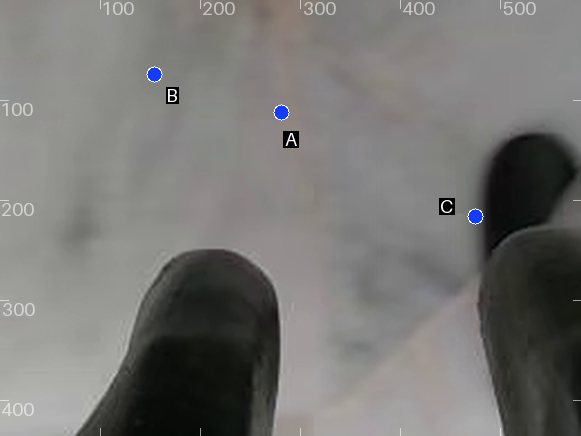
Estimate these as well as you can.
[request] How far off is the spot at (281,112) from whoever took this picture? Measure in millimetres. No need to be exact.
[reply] It's about 620 millimetres away.
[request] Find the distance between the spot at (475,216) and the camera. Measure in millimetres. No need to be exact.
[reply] Somewhere near 614 millimetres.
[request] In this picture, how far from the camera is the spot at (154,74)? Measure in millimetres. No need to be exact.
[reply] The spot at (154,74) sits about 627 millimetres away.
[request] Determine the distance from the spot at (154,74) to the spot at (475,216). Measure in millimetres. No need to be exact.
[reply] My estimate is 240 millimetres.
